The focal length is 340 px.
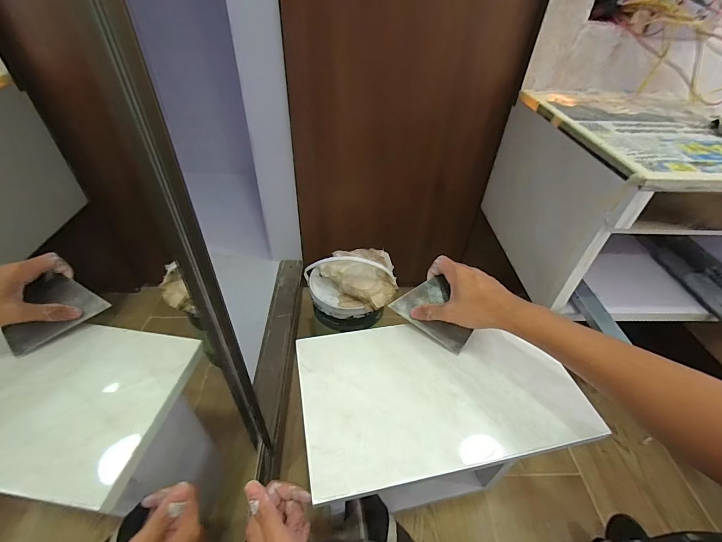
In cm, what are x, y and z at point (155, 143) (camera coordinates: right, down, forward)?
(-13.6, -8.4, 22.7)

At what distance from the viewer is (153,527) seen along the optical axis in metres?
0.33

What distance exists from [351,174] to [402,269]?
11.63 inches

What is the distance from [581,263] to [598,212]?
0.244 feet

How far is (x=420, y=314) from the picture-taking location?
474 millimetres

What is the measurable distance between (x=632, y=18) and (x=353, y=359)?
2.410 feet

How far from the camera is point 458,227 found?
90.0cm

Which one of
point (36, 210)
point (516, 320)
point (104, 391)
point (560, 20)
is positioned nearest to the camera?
point (516, 320)

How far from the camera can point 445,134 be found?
0.73 metres

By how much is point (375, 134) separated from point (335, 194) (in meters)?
0.17

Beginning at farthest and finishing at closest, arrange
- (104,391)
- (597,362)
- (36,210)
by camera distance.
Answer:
(36,210) > (104,391) > (597,362)

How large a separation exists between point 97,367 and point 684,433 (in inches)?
24.94

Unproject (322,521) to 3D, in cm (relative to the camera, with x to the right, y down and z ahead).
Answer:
(-6.8, 44.4, 60.7)

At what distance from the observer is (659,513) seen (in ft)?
2.11

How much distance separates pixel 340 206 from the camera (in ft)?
2.78

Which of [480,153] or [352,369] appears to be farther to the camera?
[480,153]

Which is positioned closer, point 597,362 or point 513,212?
point 597,362

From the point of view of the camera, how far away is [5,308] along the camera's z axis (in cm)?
41.4

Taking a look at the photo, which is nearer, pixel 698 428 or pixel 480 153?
pixel 698 428

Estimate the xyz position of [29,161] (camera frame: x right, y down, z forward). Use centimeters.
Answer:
(-63.9, -21.0, 66.0)

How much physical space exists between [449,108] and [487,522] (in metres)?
0.79

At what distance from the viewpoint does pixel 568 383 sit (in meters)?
0.44

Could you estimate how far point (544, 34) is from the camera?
60.0 cm
